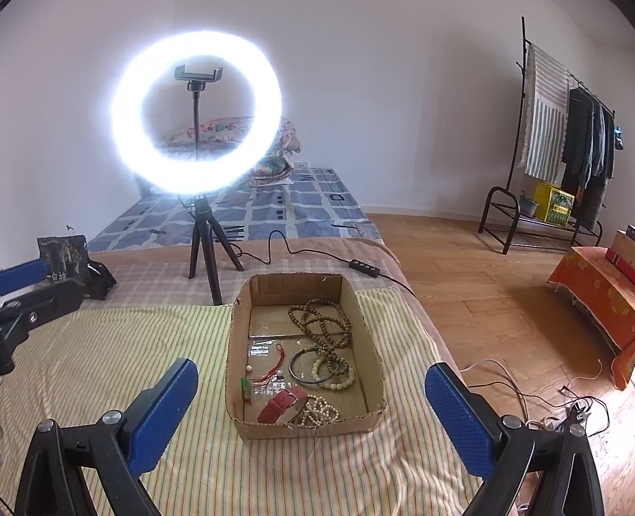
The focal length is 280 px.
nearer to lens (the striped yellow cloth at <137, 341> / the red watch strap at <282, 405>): the red watch strap
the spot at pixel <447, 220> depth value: 191 centimetres
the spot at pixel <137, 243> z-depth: 70 centimetres
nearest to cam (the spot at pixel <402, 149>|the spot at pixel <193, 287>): the spot at pixel <193, 287>
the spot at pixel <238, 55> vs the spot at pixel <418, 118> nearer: the spot at pixel <238, 55>
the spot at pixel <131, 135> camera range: 32 centimetres
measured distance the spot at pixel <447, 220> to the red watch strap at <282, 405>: 200 centimetres
